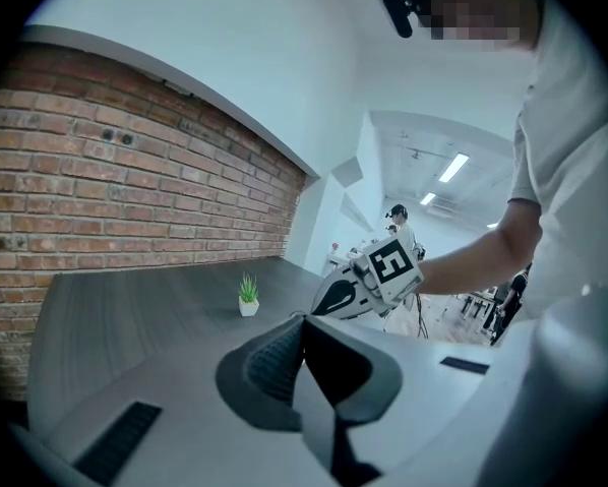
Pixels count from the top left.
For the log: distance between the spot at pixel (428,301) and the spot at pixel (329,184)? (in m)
4.018 m.
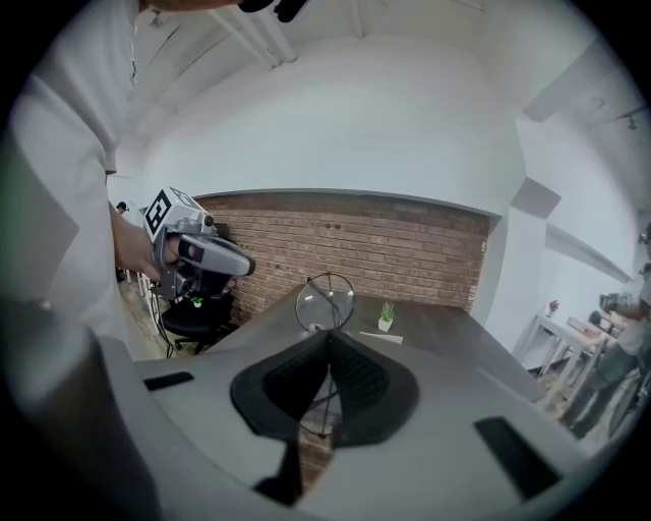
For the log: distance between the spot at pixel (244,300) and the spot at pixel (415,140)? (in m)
1.875 m.
